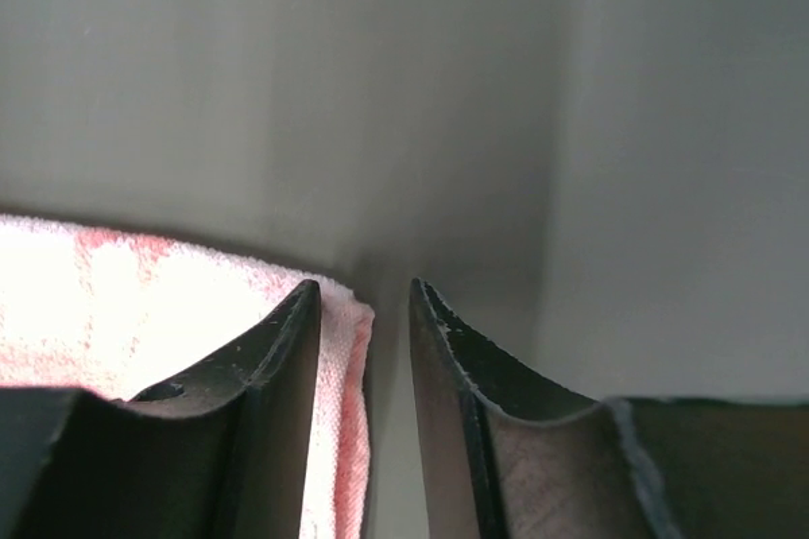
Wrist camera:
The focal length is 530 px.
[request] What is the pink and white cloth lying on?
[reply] A plain grey surface.
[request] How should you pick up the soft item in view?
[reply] Pinch it by its corner or edge.
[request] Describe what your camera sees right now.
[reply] Two dark gripper fingers are open near the corner of a folded pink and white towel on a plain grey surface.
[request] How far forward until the jaws are level with the towel located at 82,298 (cm)?
[reply] 1.6 cm.
